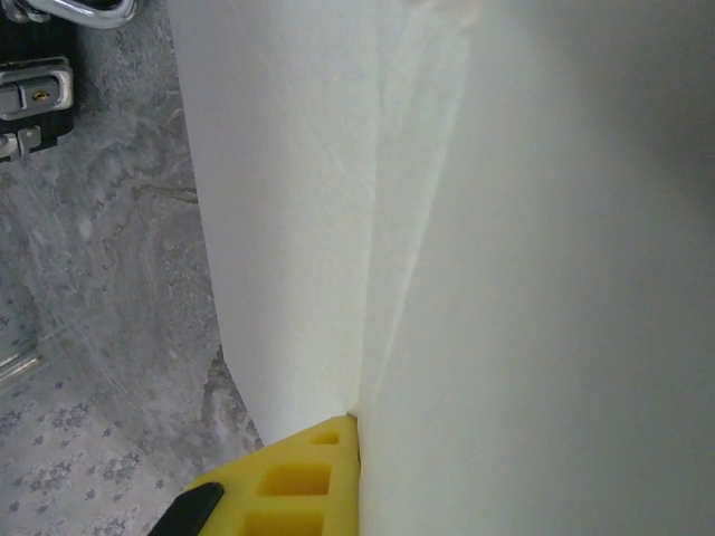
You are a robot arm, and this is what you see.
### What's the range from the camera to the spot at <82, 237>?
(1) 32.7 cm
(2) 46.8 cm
1

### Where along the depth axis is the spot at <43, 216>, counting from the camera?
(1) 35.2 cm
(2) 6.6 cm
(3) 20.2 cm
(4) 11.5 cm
1

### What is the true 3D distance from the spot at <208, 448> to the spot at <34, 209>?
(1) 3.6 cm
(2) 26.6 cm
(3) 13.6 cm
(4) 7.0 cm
2

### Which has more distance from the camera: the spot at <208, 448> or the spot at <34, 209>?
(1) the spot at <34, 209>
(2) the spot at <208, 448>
2

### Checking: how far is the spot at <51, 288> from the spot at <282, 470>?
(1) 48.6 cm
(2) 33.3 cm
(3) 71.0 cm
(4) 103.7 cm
1

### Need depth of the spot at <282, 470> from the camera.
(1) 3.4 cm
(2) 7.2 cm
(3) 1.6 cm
2

